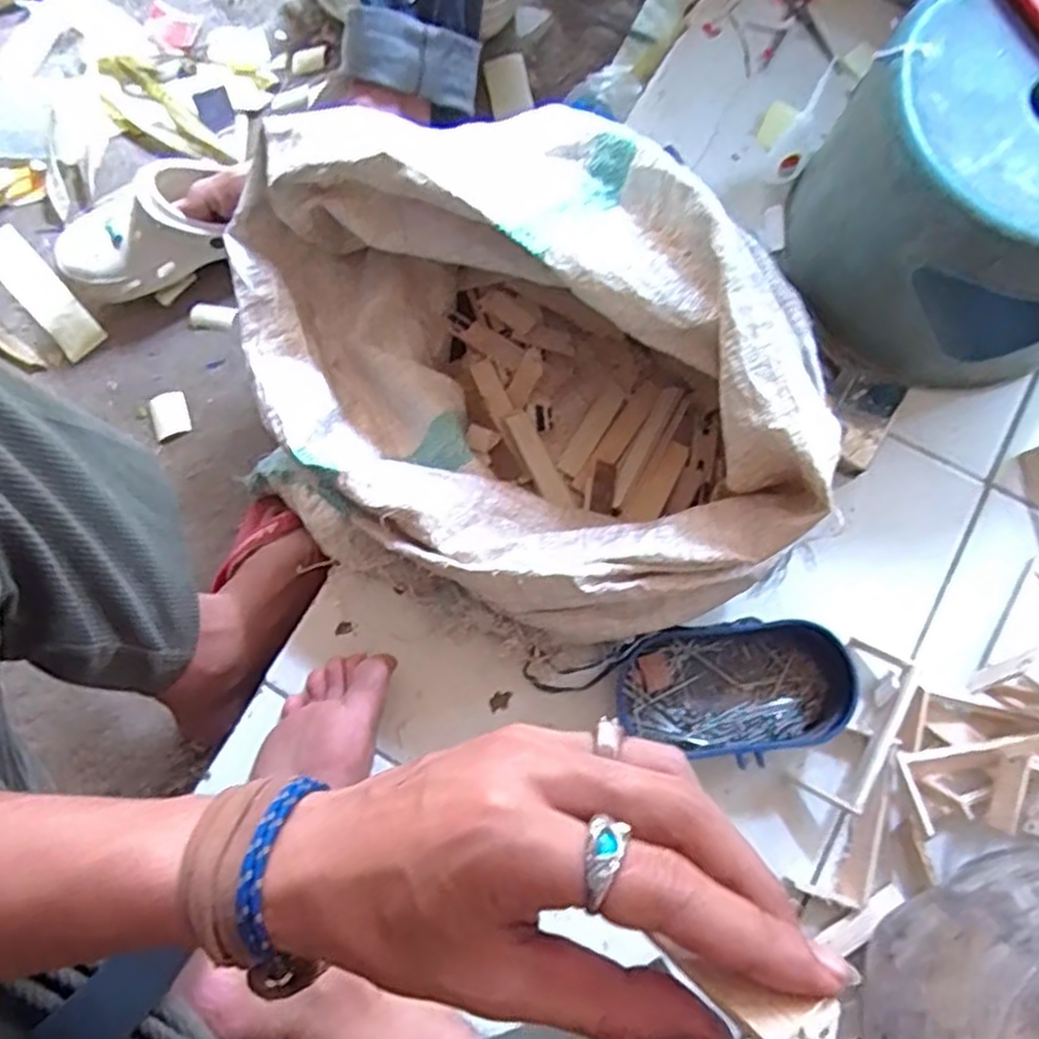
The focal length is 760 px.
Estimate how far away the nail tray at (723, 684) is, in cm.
53.2
